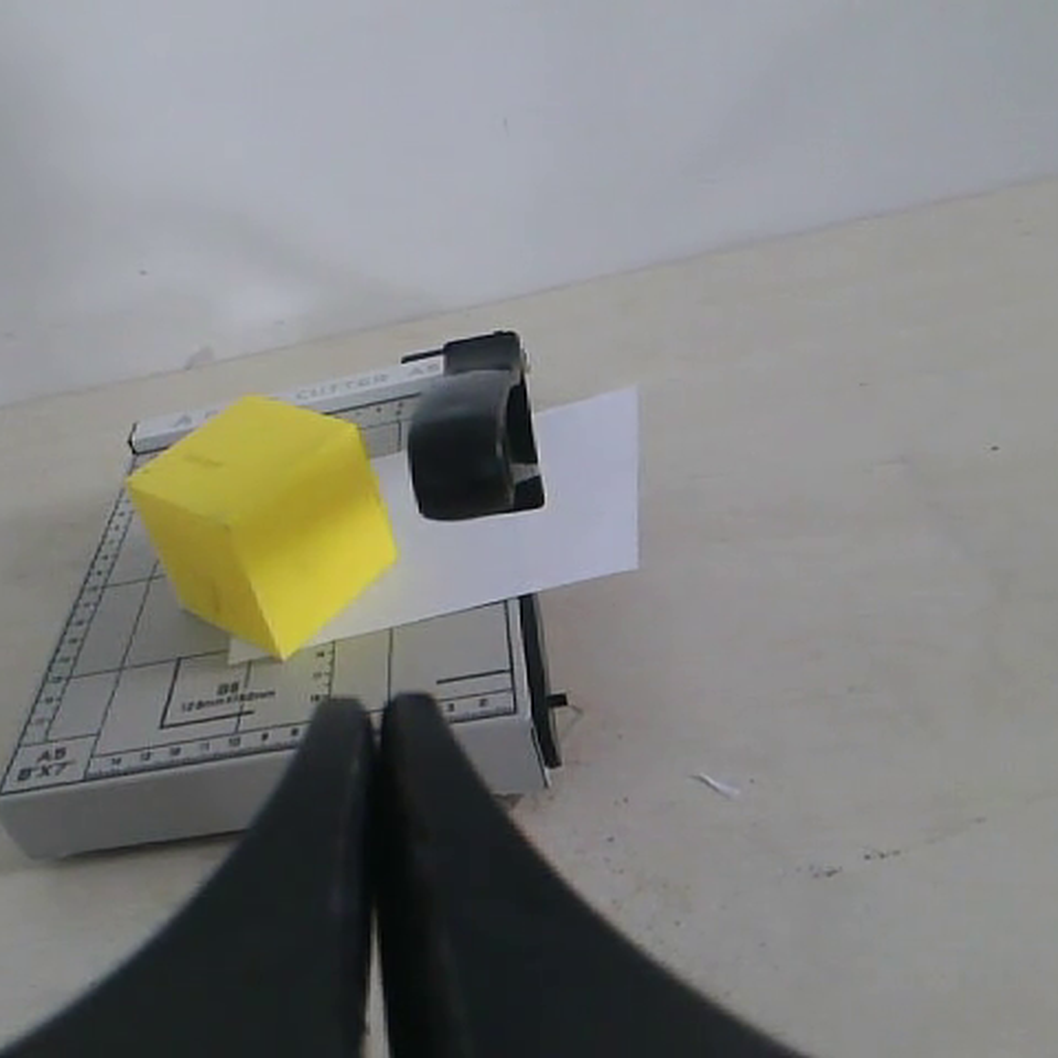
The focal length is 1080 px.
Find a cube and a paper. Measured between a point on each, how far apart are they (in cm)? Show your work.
Cube: pixel (263, 512), depth ≈ 34.9 cm
Paper: pixel (455, 567), depth ≈ 38.8 cm
Offset in the image plane ≈ 6.8 cm
Depth offset = 38.8 - 34.9 = 3.9 cm
Total distance = √(offset in the image plane² + depth offset²) = √(6.8² + 3.9²) = 7.8 cm
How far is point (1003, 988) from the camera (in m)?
0.27
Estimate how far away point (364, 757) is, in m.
0.10
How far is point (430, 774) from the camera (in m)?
0.10
